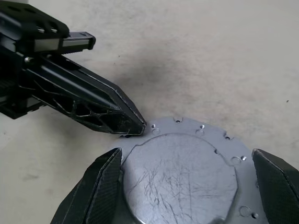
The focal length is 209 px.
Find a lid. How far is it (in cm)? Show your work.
Pixel: (180, 180)
Edge pixels: (121, 184), (256, 184)
Apparent size = 256 − 121 = 135 px
Physical size ≈ 6.3 cm
Distance = focal length × physical size / apparent size = 209 × 6.3 / 135 = 9.8 cm
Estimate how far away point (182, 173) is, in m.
0.10
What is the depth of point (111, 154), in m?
0.10
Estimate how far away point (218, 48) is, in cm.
22.3
